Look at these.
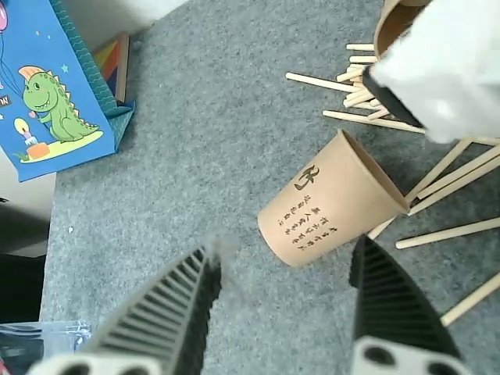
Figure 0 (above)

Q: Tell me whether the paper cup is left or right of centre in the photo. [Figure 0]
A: right
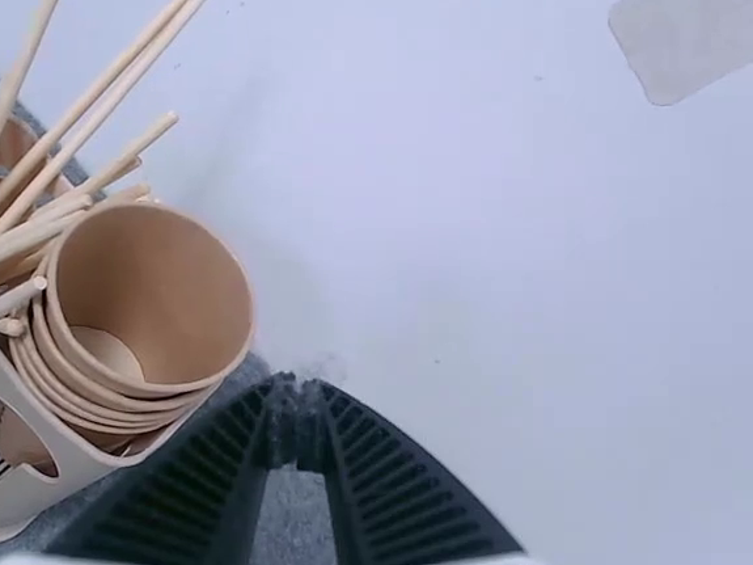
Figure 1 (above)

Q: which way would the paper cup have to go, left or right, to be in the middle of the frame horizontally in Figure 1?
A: right
